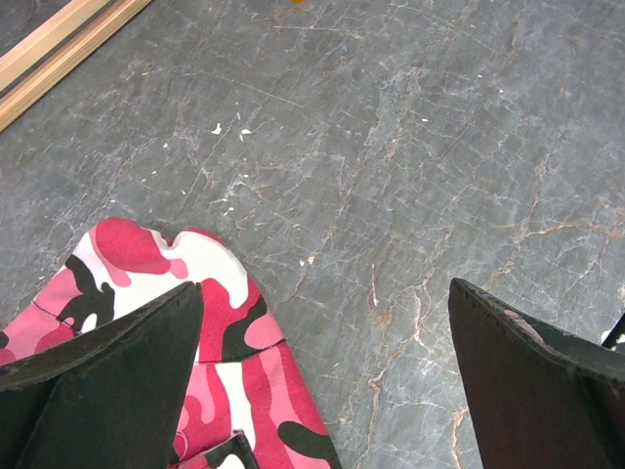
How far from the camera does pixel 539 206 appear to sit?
346mm

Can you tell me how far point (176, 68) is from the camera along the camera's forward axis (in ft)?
1.290

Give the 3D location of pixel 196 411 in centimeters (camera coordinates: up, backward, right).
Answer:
(-11.4, -27.4, -7.4)

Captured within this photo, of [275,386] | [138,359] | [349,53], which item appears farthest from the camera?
[349,53]

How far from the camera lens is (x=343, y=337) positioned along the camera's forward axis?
12.56 inches

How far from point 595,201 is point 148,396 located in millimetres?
376

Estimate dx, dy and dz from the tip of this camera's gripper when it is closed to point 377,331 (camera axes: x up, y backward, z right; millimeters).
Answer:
(-55, -171, 45)

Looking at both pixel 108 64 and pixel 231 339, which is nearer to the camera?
pixel 231 339

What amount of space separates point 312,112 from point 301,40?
8.0 centimetres

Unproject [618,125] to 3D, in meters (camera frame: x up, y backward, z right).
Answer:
(0.099, -0.367, 0.277)

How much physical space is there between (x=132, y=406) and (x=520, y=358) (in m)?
0.088

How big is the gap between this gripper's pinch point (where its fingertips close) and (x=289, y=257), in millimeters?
191

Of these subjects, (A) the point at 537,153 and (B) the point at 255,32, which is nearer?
(A) the point at 537,153

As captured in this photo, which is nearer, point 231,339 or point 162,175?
point 231,339

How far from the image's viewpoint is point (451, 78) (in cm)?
38.5

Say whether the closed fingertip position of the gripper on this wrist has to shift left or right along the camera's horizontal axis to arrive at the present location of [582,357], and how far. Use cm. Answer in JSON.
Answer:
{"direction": "right", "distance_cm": 4.8}

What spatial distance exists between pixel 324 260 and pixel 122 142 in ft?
0.671

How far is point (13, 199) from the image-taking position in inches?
14.09

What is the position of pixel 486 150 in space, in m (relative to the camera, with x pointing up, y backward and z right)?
(0.073, -0.363, 0.153)

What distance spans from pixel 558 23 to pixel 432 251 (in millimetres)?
272

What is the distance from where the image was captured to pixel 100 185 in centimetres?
36.1

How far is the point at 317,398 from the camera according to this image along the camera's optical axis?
0.307 meters

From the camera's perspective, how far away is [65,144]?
37.3 cm

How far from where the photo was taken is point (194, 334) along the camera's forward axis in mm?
141

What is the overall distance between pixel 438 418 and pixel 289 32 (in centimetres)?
36.0

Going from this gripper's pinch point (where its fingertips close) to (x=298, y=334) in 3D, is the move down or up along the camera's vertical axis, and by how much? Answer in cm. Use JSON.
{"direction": "down", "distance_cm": 5.7}

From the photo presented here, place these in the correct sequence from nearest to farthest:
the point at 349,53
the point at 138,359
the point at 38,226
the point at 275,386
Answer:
the point at 138,359 < the point at 275,386 < the point at 38,226 < the point at 349,53
